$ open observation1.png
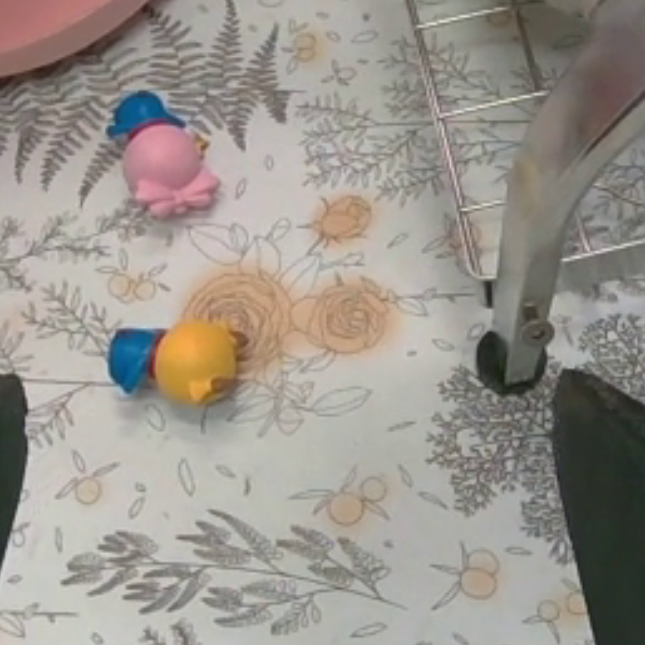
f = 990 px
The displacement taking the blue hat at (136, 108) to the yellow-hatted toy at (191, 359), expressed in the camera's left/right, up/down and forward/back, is 0.026 m to the right, 0.091 m down and 0.051 m back.
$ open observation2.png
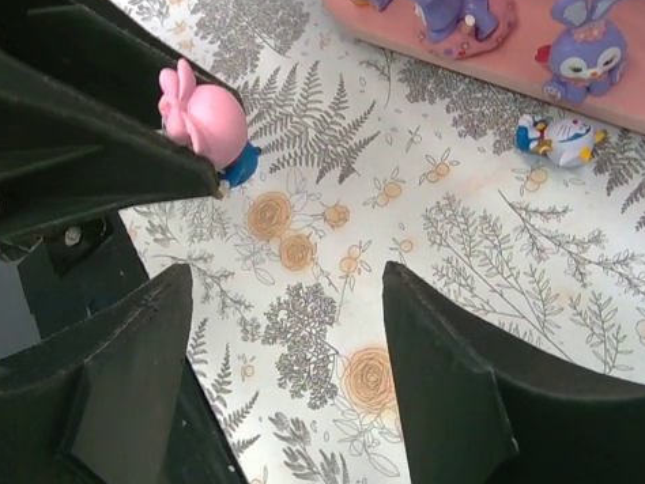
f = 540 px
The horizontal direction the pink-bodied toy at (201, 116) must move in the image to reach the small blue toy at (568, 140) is right.
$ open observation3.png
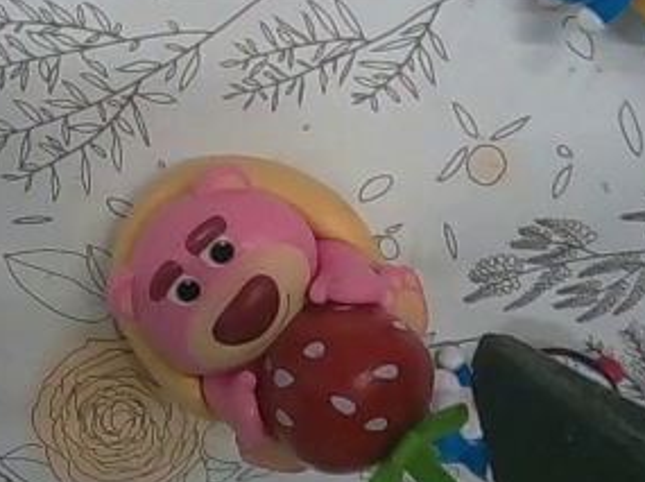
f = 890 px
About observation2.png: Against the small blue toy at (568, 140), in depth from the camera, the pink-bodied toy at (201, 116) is closer.
